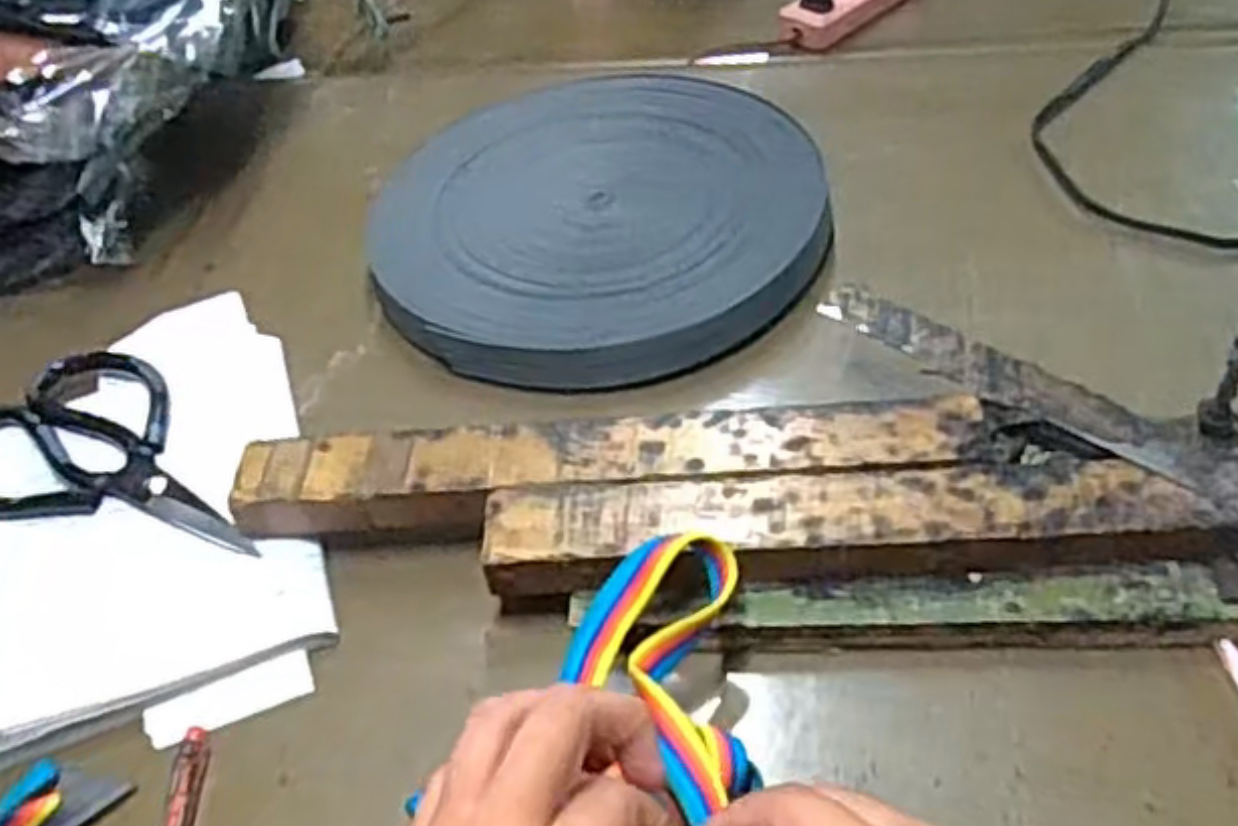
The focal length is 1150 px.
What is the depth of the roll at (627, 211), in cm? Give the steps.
Edge pixels: (367, 232), (835, 232)
True span ≈ 27.0 cm
Apparent span = 835 - 367 = 468 px
Depth = focal length × true span / apparent span = 1150 × 27.0 / 468 = 66.3 cm
